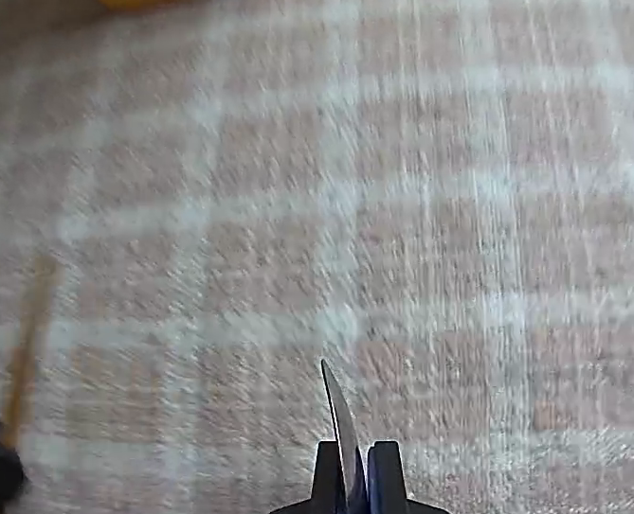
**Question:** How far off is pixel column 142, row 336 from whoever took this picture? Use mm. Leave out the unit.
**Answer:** 184

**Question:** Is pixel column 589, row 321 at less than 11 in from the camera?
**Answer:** yep

